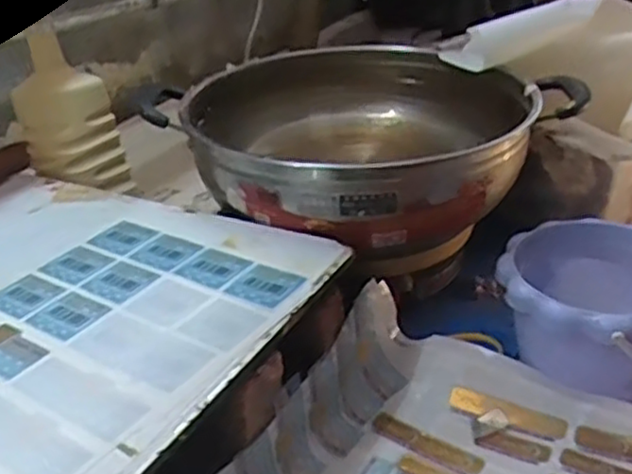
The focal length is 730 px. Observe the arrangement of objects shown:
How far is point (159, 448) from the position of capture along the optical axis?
411mm

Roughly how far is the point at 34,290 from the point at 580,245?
46.7 centimetres

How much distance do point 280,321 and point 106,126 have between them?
35.6 centimetres

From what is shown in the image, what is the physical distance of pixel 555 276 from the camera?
2.275 ft

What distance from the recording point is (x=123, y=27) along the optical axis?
117.1cm

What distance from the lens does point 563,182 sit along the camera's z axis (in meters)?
0.769

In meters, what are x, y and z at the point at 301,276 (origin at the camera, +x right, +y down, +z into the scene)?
(-0.011, 0.029, 0.548)

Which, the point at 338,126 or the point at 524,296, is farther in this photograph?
the point at 338,126

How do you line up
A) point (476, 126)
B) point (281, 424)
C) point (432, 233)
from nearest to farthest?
point (281, 424) < point (432, 233) < point (476, 126)

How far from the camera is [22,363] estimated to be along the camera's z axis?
488 mm

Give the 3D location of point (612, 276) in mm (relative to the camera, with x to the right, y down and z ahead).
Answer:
(265, 35, 651)

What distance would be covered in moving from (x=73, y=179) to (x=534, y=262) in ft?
1.539

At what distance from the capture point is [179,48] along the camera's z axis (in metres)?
1.316

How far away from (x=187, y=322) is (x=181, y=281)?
0.054 meters

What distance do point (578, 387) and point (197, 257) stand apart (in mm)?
321

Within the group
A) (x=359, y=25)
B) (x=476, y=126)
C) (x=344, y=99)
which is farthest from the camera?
(x=359, y=25)

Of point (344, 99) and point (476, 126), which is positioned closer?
point (476, 126)

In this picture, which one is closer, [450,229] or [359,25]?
[450,229]

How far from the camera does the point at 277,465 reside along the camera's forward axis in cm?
53.2

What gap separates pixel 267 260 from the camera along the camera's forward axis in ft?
1.879

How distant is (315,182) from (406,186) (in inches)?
2.81

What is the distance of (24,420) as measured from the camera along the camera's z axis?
0.438 m

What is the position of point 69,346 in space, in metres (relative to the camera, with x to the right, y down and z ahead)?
(-0.168, 0.074, 0.502)
